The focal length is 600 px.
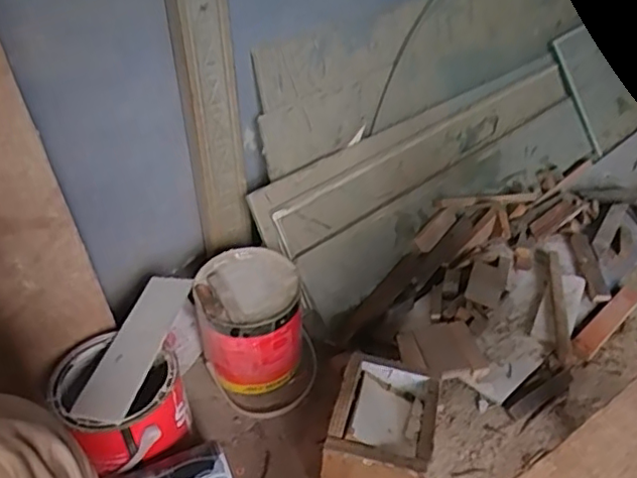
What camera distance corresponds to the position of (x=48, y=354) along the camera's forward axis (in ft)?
2.48

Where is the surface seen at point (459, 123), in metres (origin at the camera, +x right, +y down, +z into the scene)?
(0.280, -0.230, 1.193)

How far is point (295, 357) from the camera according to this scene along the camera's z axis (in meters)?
0.88

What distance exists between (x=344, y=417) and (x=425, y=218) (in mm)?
475

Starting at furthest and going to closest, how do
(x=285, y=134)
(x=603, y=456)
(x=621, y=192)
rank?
1. (x=621, y=192)
2. (x=285, y=134)
3. (x=603, y=456)

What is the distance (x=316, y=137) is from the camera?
3.287ft

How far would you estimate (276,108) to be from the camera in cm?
94.7

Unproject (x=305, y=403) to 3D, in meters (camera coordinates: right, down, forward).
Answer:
(-0.018, 0.238, 0.866)

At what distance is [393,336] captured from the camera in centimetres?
95.3

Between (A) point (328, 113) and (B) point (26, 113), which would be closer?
(B) point (26, 113)

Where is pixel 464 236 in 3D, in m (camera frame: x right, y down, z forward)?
(0.269, -0.005, 1.104)

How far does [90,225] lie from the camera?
2.705ft

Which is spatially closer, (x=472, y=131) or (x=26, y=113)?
(x=26, y=113)

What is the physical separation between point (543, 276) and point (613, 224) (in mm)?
223

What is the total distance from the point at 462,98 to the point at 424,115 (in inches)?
4.64

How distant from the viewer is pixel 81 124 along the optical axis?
0.80 metres

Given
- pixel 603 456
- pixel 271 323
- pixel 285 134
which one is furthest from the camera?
pixel 285 134

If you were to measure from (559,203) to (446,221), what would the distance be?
292 millimetres

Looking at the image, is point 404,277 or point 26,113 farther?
point 404,277

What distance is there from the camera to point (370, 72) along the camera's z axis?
1.05 meters

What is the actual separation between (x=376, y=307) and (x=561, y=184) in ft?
1.90

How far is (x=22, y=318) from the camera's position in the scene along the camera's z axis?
0.72 metres

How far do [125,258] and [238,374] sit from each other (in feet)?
0.78
